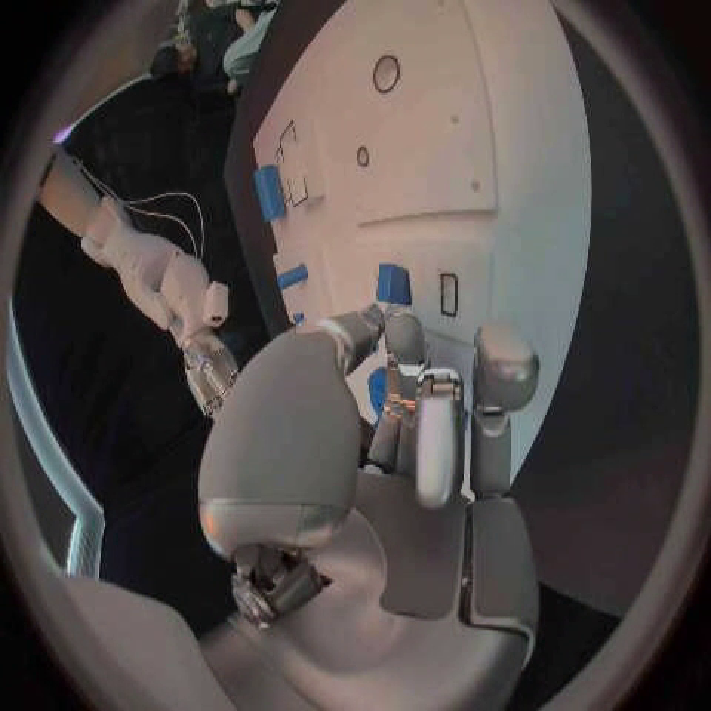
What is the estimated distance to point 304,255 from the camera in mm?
244

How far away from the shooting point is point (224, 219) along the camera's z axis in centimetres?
51.0

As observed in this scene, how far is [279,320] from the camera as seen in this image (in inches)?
18.82

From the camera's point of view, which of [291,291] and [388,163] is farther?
[291,291]

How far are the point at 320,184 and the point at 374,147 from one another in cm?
7.6

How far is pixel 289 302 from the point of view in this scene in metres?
0.324

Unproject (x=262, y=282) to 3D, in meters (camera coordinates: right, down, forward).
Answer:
(-0.240, -0.152, 0.471)

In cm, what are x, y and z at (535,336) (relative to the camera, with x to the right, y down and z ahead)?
(10.4, -0.9, 8.9)

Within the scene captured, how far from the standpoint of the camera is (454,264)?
0.109 m

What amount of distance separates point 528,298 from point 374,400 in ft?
0.570

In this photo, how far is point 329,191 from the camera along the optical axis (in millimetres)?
167

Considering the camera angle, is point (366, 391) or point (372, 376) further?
point (366, 391)

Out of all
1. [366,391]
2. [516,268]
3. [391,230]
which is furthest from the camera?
[366,391]

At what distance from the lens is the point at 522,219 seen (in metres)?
0.072

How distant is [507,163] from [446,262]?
0.060 metres

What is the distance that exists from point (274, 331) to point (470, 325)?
0.544 metres

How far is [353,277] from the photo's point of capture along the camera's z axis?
19.2 centimetres

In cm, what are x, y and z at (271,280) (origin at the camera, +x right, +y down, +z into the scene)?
(-18.8, -13.4, 41.1)

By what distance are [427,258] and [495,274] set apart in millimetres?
45

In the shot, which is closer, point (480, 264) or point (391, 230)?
point (480, 264)

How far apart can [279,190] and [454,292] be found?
0.240 m

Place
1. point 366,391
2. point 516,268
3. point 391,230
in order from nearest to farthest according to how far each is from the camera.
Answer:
point 516,268
point 391,230
point 366,391

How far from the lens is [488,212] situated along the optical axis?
8.3 centimetres
